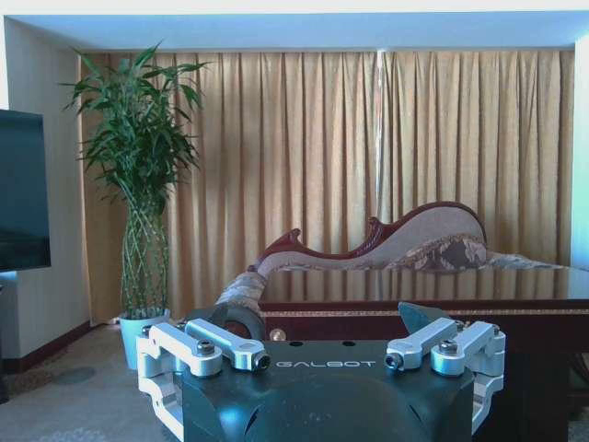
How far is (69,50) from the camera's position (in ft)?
9.42

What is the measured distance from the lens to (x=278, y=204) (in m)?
3.13

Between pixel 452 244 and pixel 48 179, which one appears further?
pixel 48 179

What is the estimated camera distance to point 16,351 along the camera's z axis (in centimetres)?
236.0

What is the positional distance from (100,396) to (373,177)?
2493 millimetres

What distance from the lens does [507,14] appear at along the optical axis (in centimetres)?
228.8

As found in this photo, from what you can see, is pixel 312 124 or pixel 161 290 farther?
pixel 312 124

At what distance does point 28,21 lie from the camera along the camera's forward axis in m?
2.33

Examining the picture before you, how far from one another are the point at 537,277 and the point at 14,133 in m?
2.74

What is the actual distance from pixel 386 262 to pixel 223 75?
2.04m

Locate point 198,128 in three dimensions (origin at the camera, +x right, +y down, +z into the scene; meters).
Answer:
(-0.833, -0.830, 3.074)

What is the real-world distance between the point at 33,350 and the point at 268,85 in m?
2.66

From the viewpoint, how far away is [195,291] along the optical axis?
3.14 m

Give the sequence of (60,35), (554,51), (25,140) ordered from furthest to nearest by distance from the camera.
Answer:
(554,51) → (60,35) → (25,140)

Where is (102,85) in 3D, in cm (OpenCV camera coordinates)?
(-123.5, -89.9, 229.1)

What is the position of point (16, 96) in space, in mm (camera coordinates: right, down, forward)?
(-1833, -850, 2349)

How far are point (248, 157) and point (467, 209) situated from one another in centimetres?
178.3

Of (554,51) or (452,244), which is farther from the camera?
(554,51)

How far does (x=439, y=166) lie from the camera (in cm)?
315.3

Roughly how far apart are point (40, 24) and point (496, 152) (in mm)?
3584

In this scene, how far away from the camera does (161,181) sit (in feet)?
7.91

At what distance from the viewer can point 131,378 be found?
2.24m

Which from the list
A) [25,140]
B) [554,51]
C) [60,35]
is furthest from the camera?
[554,51]
